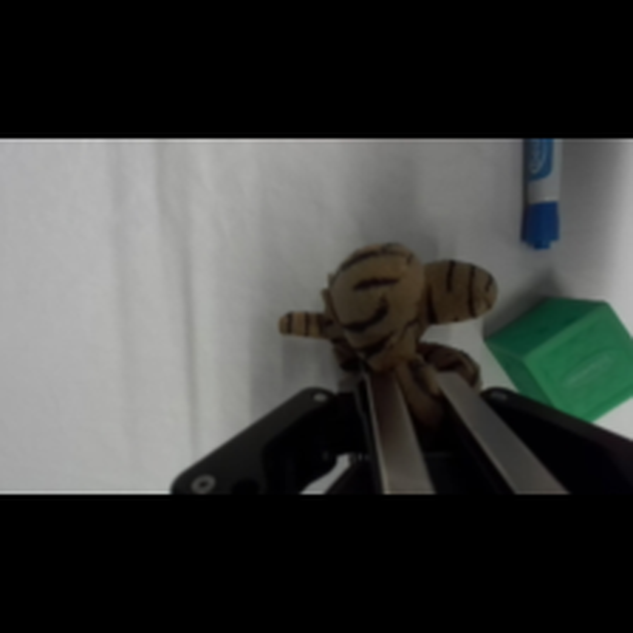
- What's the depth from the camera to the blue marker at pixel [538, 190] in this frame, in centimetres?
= 21
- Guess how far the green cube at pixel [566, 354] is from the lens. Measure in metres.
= 0.19
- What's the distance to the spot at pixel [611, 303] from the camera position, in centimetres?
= 23
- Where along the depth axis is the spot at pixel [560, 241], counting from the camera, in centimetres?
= 23
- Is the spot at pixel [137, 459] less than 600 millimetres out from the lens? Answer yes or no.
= yes
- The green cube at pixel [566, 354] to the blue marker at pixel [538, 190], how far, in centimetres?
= 10
